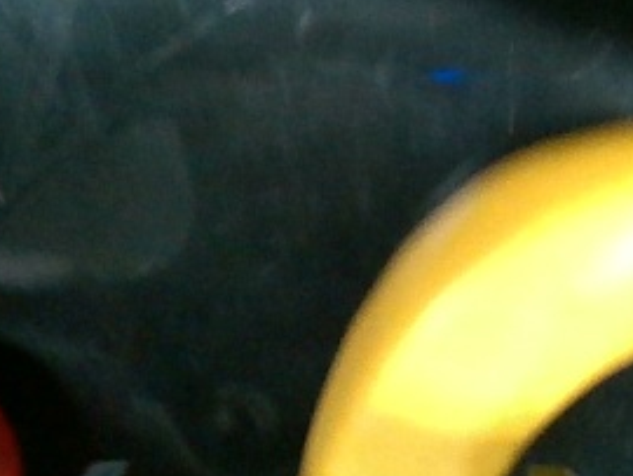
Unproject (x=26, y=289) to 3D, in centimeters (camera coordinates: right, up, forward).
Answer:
(-6.3, -1.1, 20.3)

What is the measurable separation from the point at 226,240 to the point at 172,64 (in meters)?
0.038

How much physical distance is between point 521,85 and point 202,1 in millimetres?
65

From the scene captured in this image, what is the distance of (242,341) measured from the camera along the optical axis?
0.645 ft

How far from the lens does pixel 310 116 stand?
18.3 centimetres

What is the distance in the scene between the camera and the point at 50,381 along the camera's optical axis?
0.207m

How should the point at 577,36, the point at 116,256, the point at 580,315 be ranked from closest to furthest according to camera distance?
the point at 580,315
the point at 577,36
the point at 116,256

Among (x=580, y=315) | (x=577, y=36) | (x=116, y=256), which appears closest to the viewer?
(x=580, y=315)

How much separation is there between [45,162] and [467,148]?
89 mm

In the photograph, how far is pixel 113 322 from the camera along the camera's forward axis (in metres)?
0.201

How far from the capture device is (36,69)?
0.191 meters

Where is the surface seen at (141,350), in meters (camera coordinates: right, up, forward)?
(-0.037, -0.024, 0.201)

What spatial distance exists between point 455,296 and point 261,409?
0.069m

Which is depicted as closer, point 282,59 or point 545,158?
point 545,158

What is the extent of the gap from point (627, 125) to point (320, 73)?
61 mm

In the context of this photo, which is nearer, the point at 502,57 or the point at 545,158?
the point at 545,158

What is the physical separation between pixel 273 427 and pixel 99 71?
8.4 cm

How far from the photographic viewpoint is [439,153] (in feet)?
0.590

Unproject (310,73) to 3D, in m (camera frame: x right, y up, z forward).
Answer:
(-0.001, 0.033, 0.181)

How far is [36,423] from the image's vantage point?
8.26 inches

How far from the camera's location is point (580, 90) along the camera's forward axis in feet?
0.564

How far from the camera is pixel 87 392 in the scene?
0.206 m
